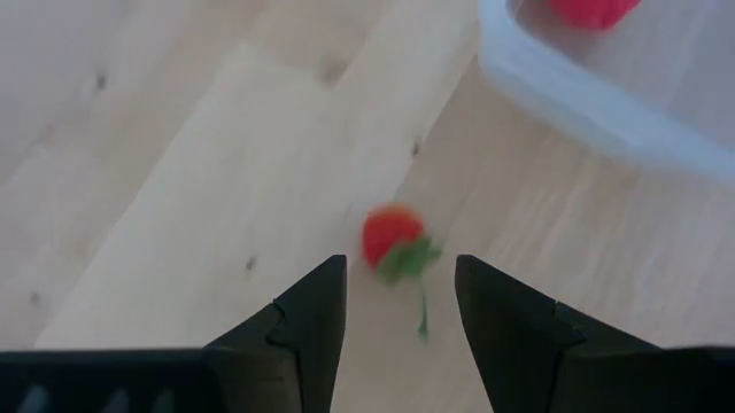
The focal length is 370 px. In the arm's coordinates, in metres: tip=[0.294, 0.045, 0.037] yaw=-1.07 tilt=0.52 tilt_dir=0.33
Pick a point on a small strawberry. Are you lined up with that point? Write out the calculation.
Small strawberry: at (393, 239)
Going straight down, the gripper lands at: (387, 273)
Error right in the picture ≈ 0.001 m
Error up in the picture ≈ 0.013 m
Picture right, in the arm's axes = (cos(yaw), sin(yaw)) = (cos(-1.07), sin(-1.07)) = (0.480, -0.877)
Picture up, in the arm's axes = (-sin(yaw), cos(yaw)) = (0.877, 0.480)
Move = error right × picture right + error up × picture up = 0.001 × (0.480, -0.877) + 0.013 × (0.877, 0.480) = (0.012, 0.005) m
Target = tip + move = (0.294, 0.045) + (0.012, 0.005) = (0.306, 0.050) m
Length of the move = √(0.012² + 0.005²) = 0.013 m
Lined up (within 0.02 m)? 0.013 < 0.02, so yes
